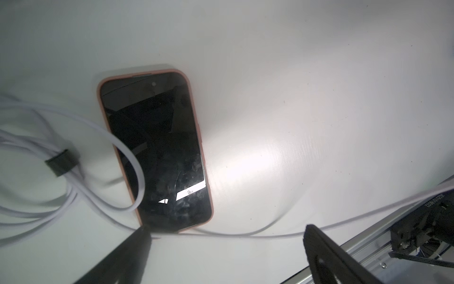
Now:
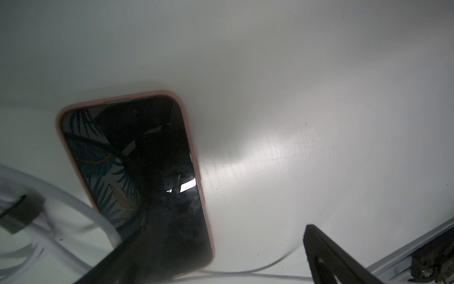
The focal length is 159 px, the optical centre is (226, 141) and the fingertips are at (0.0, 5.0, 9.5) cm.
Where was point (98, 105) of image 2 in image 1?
[128, 78]
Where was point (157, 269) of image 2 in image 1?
[164, 224]
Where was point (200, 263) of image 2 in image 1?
[201, 219]
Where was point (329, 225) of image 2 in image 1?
[311, 194]
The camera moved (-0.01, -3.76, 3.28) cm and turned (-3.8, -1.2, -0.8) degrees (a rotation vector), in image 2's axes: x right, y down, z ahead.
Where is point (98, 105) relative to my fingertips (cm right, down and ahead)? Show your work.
Match in image 1: (128, 78)
Lens distortion: small
Corrected for the turn = (128, 78) rotated by (3.8, 1.2, 0.8) degrees = (131, 65)
Parallax in y = 65 - 105 = -40 px
Pixels from centre = 65 - 141 = -76 px
Depth = (focal length * move down - pixels from centre * move ahead) / parallax = (159 * (-3.76) - (-76) * 3.28) / (-40) = (-597.84 - (-249.28)) / (-40) = -348.56 / (-40) = 8.7 cm
Right of the camera ≈ -7.1 cm
Down from the camera ≈ -1.8 cm
From the fingertips = (right, down, depth) - fingertips = (-7.1, -1.8, 8.7) - (0.0, 5.0, 9.5) = (-7.1, -6.8, -0.8) cm
Is that point where the fingertips would close? no
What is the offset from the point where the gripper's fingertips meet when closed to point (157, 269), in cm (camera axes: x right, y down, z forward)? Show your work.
Match in image 1: (164, 224)
Lens distortion: small
Corrected for the turn = (164, 224) rotated by (3.8, 1.2, 0.8) degrees = (169, 210)
Parallax in y = 210 - 269 = -59 px
Pixels from centre = 210 - 141 = 69 px
Depth = (focal length * move down - pixels from centre * move ahead) / parallax = (159 * (-3.76) - 69 * 3.28) / (-59) = (-597.84 - 226.32) / (-59) = -824.16 / (-59) = 14.0 cm
Right of the camera ≈ -6.1 cm
Down from the camera ≈ 10.6 cm
From the fingertips = (right, down, depth) - fingertips = (-6.1, 10.6, 14.0) - (0.0, 5.0, 9.5) = (-6.1, 5.6, 4.5) cm
Is that point where the fingertips would close? no
